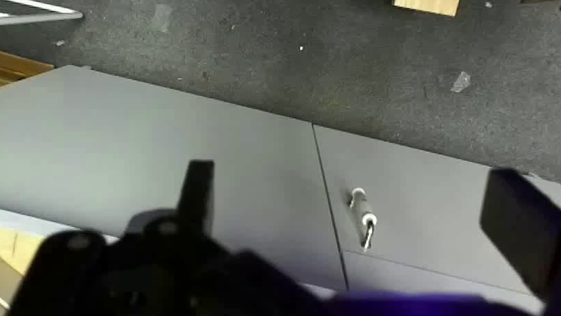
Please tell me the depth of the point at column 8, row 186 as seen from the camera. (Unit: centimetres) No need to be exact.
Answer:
49 cm
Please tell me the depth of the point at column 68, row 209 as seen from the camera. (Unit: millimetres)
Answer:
478 mm
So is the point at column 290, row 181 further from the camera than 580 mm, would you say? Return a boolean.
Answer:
True
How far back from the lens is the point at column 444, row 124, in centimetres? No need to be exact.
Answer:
122 cm
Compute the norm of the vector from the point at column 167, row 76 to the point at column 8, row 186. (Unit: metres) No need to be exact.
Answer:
0.74 m
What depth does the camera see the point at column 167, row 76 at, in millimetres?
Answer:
1192 mm
